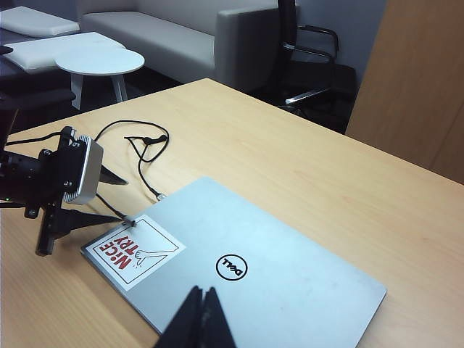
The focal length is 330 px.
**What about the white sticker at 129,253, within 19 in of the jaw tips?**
Yes

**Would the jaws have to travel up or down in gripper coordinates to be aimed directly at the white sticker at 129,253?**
Down

